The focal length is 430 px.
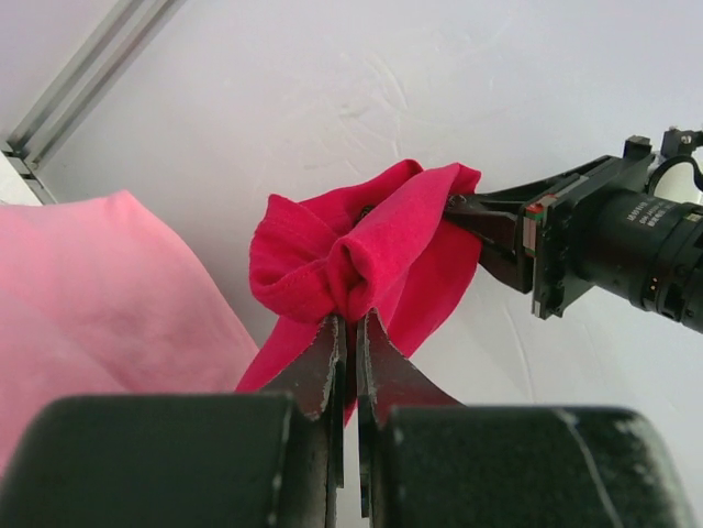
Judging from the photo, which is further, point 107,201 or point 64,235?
point 107,201

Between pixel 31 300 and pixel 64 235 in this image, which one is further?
pixel 64 235

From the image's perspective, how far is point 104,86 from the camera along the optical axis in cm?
45.2

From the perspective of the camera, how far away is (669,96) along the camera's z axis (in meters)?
0.344

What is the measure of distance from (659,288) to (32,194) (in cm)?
50.4

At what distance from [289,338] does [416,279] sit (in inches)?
4.54

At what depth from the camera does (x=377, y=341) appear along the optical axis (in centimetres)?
11.1

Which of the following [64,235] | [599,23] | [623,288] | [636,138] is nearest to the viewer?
[623,288]

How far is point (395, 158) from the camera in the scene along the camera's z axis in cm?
40.3

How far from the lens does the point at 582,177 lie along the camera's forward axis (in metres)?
0.242

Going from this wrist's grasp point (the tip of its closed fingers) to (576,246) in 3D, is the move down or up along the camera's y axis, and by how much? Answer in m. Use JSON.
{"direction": "up", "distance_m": 0.029}

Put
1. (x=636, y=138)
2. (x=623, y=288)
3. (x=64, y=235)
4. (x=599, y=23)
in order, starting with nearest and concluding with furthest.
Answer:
(x=623, y=288) → (x=636, y=138) → (x=64, y=235) → (x=599, y=23)

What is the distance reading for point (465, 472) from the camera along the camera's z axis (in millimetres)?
31

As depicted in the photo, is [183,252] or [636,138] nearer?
[636,138]

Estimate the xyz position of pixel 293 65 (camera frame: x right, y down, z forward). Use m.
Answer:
(-0.061, -0.192, 0.412)

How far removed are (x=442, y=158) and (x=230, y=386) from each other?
266 millimetres

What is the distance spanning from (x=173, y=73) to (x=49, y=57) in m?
0.111

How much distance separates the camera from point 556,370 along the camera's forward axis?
393 mm

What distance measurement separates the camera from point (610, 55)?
1.153 ft

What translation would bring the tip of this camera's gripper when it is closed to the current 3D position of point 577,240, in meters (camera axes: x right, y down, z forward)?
(0.121, -0.032, 0.083)

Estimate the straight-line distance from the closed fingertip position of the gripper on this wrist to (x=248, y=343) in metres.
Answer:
0.261

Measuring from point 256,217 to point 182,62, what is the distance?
17.5 cm

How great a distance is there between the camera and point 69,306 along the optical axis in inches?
10.18

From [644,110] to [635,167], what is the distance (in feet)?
0.514

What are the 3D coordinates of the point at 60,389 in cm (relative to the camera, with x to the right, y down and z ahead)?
(-15.2, 6.4, 21.9)

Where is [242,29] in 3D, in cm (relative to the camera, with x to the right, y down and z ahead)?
(-11.3, -23.1, 41.8)

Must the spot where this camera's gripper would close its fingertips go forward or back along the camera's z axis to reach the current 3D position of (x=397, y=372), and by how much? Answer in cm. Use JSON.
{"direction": "back", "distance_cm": 5.9}
